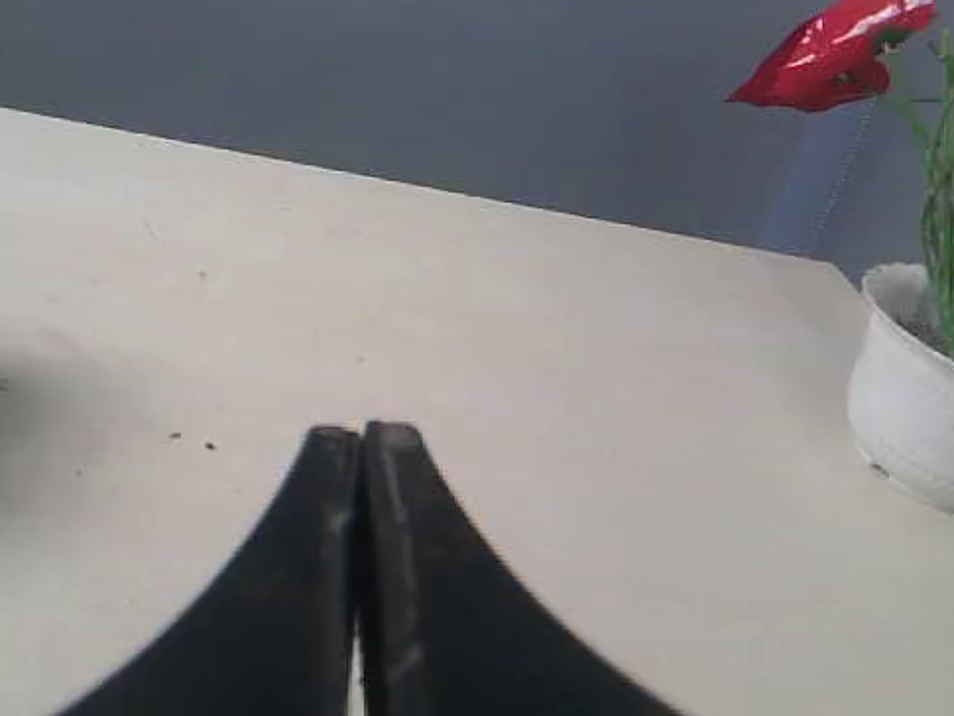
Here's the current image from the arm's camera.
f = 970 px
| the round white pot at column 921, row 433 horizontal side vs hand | Right |
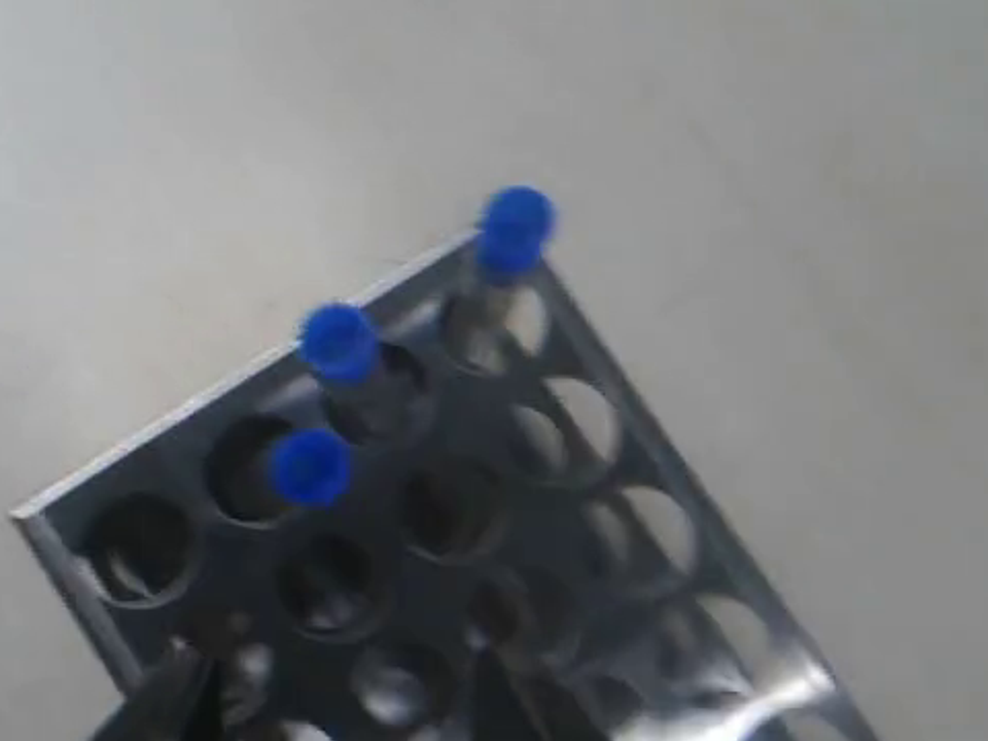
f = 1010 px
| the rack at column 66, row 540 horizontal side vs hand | Left |
